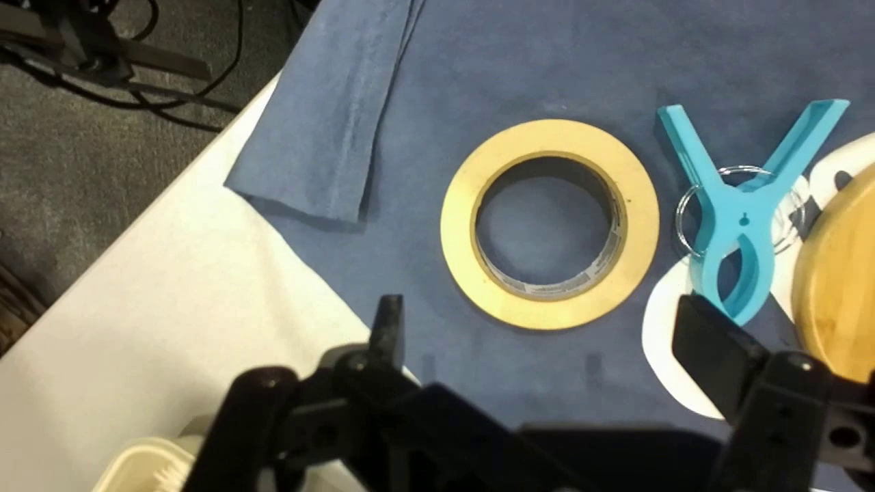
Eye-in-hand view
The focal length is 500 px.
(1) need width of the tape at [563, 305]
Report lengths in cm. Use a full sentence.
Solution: The real-world width of the tape at [563, 305] is close to 12.0 centimetres.
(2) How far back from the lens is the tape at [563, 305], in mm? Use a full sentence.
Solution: From the viewpoint of this photo, the tape at [563, 305] is 294 millimetres away.
